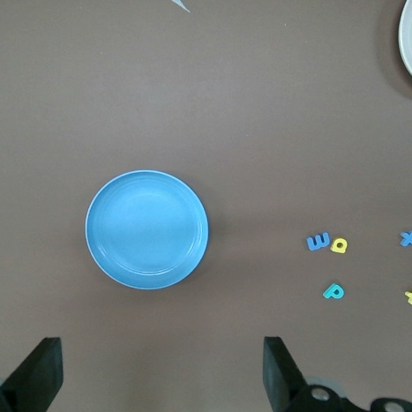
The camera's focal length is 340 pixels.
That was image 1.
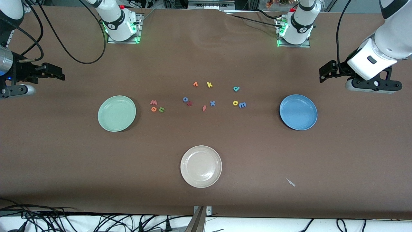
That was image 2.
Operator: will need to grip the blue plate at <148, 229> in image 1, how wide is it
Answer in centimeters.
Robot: approx. 19.9 centimetres
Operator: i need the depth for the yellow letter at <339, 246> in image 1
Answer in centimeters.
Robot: approx. 58.8 centimetres
